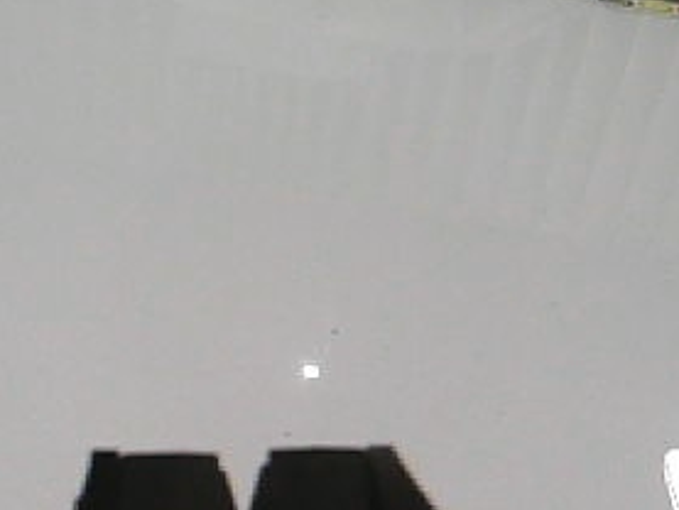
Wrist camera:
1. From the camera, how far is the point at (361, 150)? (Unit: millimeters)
~605 mm
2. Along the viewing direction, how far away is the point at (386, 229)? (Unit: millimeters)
~538 mm
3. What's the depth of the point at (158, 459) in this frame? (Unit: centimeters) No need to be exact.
~10 cm
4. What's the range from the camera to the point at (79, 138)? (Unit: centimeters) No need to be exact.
~57 cm
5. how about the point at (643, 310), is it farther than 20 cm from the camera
Yes
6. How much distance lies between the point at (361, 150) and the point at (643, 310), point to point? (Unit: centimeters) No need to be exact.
~16 cm
